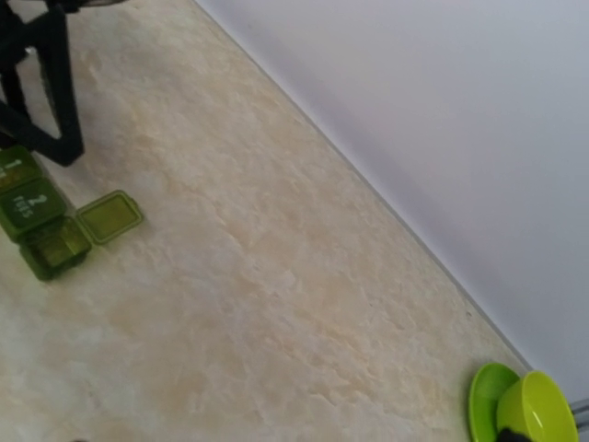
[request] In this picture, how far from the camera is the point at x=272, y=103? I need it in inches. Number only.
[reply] 20.7
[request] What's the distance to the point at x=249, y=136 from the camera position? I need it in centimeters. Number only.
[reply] 47.0
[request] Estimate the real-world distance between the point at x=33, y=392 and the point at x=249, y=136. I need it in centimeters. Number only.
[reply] 31.5
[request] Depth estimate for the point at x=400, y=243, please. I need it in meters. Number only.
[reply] 0.531
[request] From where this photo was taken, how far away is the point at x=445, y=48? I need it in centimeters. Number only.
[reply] 47.9
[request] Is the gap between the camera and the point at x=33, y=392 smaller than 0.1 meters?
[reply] no
